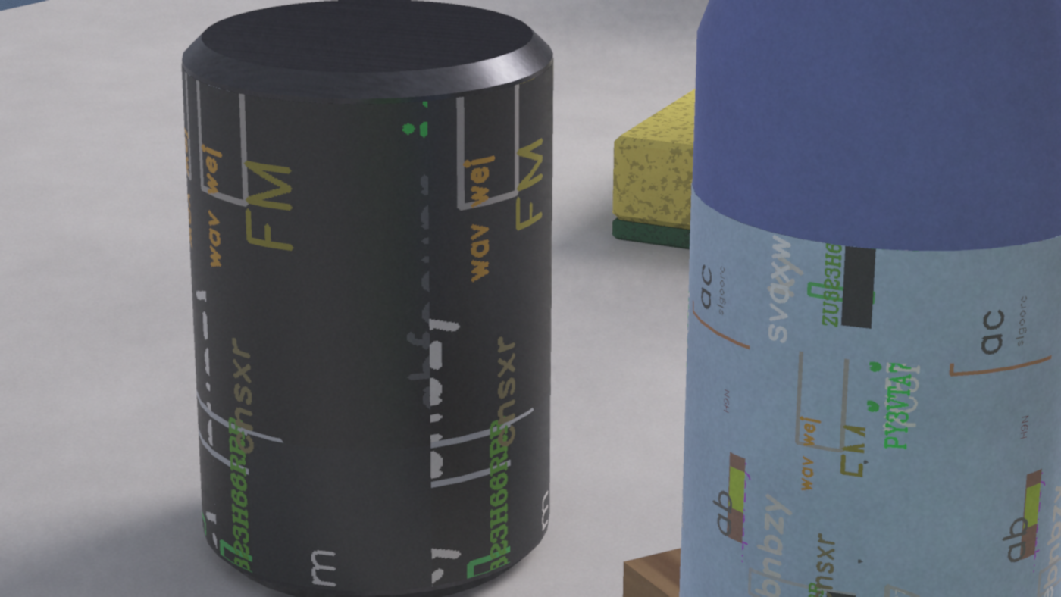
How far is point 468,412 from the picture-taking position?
450 mm

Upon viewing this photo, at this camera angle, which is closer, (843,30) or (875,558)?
(843,30)

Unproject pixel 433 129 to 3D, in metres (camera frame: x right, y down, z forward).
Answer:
(-0.018, -0.032, 0.428)

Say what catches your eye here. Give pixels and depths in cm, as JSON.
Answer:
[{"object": "can", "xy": [371, 293], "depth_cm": 43.6}]

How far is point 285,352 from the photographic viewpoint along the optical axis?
1.453ft

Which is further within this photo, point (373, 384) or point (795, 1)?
point (373, 384)

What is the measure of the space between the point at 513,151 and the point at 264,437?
0.246 ft

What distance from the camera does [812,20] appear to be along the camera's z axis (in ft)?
1.01

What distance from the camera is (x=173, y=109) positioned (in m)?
0.83

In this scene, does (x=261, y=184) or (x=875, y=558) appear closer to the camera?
(x=875, y=558)

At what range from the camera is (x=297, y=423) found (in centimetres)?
44.7

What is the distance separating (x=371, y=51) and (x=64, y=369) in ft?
0.59

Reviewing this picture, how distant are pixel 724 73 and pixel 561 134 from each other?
48.5 centimetres

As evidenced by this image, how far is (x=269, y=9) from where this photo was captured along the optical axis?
47.7cm

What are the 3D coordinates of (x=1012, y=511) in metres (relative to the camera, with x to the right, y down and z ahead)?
(0.069, 0.030, 0.327)

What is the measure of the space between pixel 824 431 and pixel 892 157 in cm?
4.1

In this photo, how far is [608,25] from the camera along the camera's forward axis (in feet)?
3.18

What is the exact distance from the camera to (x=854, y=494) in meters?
0.32
